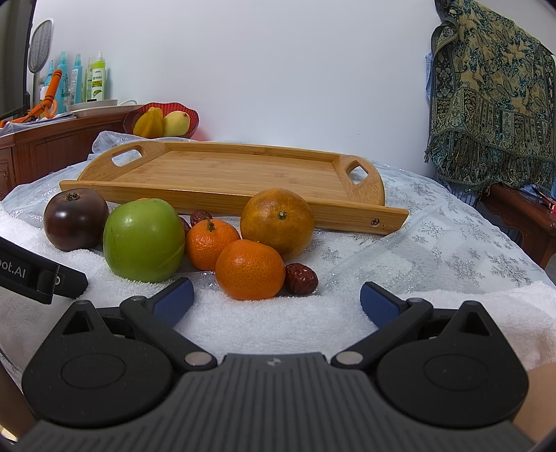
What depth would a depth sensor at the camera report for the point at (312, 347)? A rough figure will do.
0.11 meters.

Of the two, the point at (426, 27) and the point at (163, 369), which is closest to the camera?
The point at (163, 369).

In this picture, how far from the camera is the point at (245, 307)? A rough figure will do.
0.14 meters.

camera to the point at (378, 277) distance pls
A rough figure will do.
0.18 meters.

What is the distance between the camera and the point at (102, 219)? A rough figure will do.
0.18 meters.

